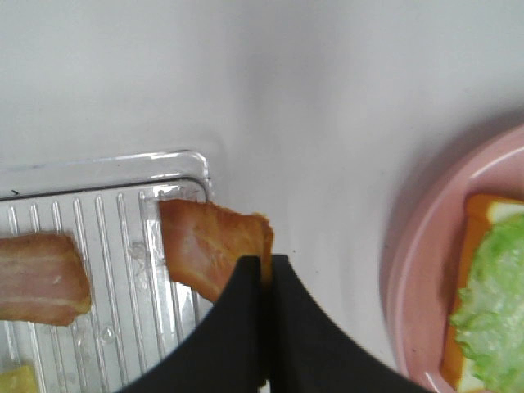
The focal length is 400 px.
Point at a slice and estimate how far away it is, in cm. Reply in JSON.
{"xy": [44, 284], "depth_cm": 21.2}
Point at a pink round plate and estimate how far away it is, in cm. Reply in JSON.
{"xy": [421, 282], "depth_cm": 22.7}
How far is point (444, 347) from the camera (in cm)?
23.3
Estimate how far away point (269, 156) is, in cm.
22.1
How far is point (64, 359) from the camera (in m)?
0.223
